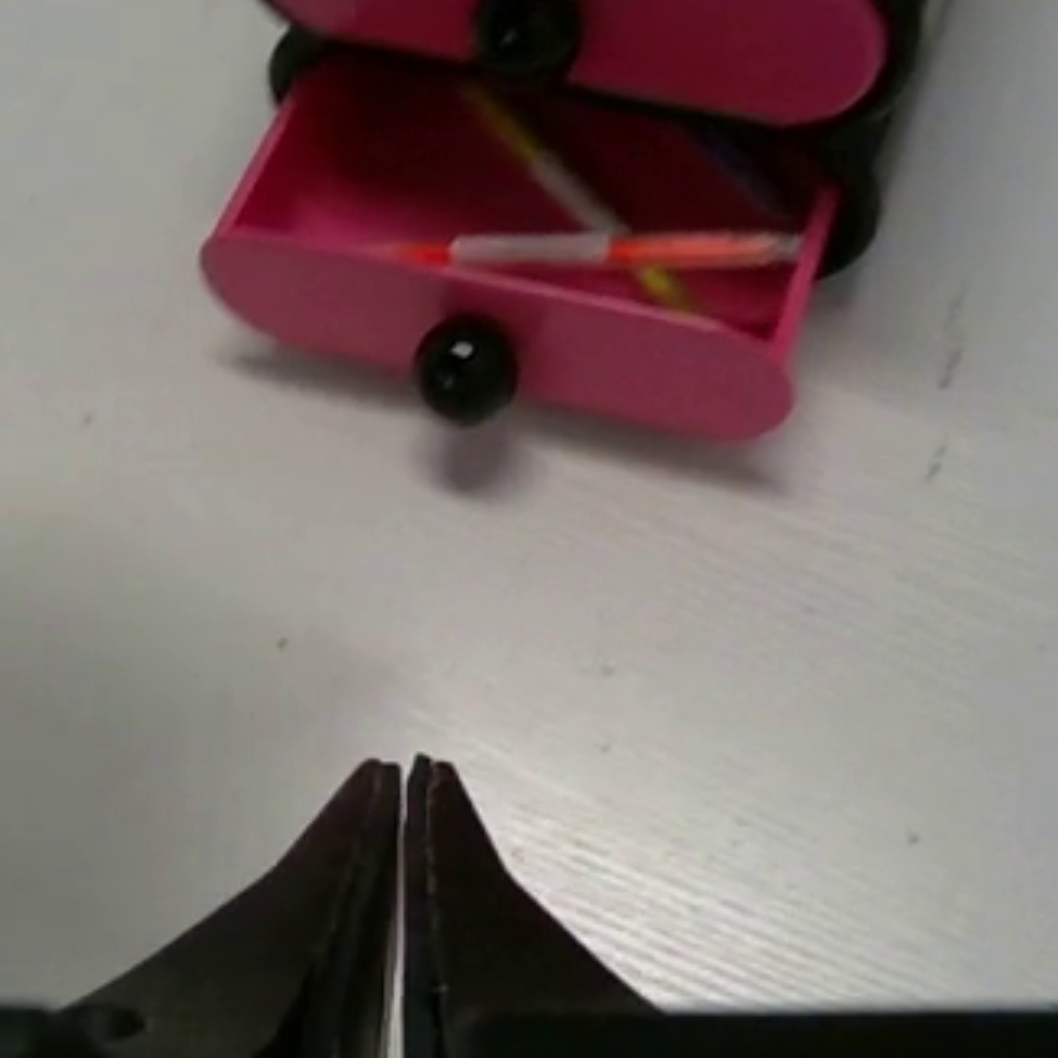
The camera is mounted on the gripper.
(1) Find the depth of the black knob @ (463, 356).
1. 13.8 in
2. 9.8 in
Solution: 1
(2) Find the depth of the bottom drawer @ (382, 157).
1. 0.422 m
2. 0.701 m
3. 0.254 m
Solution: 1
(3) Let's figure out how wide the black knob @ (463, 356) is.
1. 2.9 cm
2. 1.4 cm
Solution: 1
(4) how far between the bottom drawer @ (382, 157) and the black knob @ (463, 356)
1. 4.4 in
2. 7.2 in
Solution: 1
